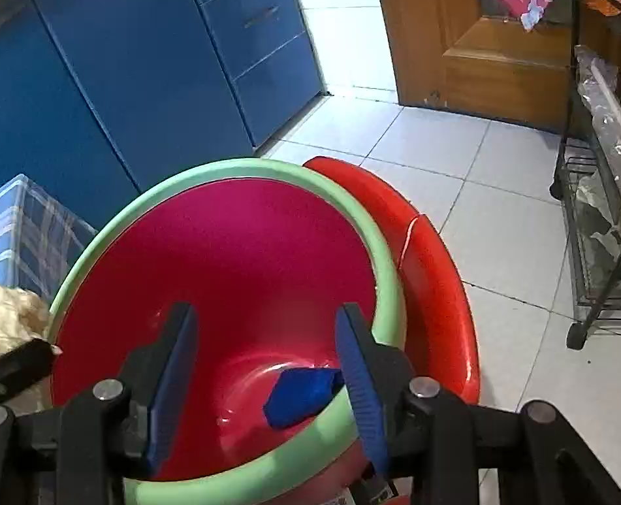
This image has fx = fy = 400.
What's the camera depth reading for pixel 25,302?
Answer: 16 cm
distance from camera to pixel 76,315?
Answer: 27 cm
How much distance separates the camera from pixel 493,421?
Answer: 8 cm
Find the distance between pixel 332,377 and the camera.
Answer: 40 cm
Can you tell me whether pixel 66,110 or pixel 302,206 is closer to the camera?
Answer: pixel 302,206
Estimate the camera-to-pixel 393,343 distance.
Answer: 18 cm
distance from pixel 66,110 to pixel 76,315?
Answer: 63 cm
